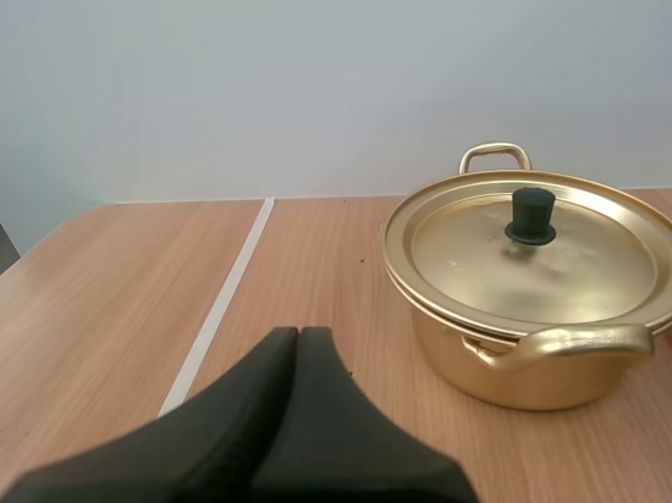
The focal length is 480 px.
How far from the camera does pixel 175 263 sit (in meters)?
0.423

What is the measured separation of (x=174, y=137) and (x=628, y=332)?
17.26 inches

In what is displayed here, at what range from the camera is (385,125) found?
0.451 meters

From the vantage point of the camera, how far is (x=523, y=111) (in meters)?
0.427

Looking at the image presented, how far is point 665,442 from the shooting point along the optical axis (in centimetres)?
23.5

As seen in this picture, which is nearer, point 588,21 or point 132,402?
point 132,402

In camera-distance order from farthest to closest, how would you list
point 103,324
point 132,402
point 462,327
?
point 103,324 > point 132,402 > point 462,327

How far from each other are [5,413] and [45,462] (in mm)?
57

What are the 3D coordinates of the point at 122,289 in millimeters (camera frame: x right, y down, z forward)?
(-174, 31, 396)

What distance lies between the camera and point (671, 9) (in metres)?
0.366

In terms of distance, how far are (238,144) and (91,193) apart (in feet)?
0.617

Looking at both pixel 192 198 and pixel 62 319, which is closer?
pixel 62 319

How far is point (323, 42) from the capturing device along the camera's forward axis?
0.414 meters

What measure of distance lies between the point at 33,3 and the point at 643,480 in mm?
566

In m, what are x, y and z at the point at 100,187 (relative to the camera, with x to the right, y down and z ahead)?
(-0.258, -0.071, 0.530)

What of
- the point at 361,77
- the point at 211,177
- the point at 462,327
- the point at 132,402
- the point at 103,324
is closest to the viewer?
the point at 462,327

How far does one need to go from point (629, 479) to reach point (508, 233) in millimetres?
134

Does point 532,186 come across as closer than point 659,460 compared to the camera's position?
No

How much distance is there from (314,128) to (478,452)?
0.326 meters

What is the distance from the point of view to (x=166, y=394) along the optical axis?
0.975ft

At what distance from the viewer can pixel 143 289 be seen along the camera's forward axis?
0.393m

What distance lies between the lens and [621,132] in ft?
1.401

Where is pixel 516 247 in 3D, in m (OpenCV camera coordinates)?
(0.100, -0.002, 0.259)
